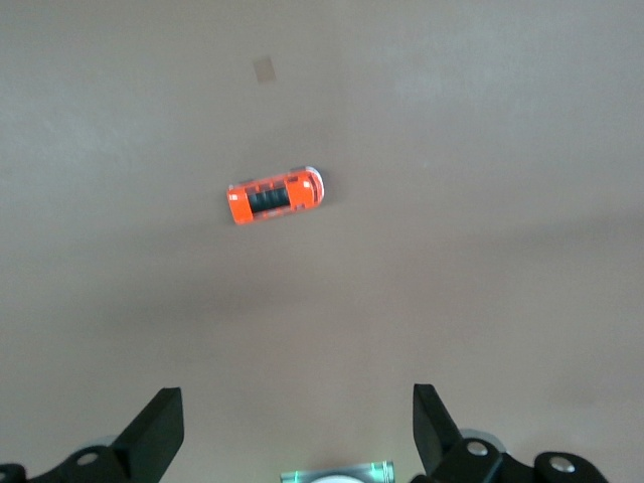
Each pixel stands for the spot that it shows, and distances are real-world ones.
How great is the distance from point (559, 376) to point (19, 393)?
2.848 ft

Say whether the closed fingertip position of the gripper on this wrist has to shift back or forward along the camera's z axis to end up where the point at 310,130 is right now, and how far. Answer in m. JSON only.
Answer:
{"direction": "forward", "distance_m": 0.352}

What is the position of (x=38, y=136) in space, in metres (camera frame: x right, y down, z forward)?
(-0.381, -0.146, 0.514)

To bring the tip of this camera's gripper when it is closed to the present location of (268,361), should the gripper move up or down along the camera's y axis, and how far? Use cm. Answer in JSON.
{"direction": "down", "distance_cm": 11.9}

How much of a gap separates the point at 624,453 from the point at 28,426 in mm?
1002

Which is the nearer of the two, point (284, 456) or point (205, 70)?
point (205, 70)

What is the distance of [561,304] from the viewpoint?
588mm

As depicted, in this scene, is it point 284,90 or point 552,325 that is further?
point 552,325

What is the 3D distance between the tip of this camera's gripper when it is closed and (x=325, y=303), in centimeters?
42.1

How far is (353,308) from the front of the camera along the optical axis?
58.7 centimetres

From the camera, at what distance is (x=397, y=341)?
0.602 meters

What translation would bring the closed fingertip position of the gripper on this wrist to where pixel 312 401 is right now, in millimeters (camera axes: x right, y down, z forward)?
(-10, 191, 466)

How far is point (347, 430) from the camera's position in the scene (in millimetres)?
647

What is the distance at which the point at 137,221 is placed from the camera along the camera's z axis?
547 mm

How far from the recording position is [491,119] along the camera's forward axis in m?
0.514

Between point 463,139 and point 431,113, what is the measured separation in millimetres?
56

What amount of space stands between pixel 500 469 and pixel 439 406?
3.4cm

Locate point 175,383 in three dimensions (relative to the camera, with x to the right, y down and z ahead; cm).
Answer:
(-23.9, 22.0, 61.9)

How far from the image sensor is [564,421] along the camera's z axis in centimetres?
64.6

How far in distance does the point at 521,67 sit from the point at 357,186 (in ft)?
0.847

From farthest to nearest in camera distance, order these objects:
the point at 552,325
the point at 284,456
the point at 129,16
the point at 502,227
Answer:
1. the point at 284,456
2. the point at 552,325
3. the point at 502,227
4. the point at 129,16

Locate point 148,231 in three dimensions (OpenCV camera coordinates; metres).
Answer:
(-0.251, -0.020, 0.552)

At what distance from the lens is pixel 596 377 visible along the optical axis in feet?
2.044

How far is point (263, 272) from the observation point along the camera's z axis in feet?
1.870

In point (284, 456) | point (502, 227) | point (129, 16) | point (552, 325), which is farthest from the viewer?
point (284, 456)

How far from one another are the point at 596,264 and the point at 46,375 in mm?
861

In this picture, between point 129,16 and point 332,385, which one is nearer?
point 129,16
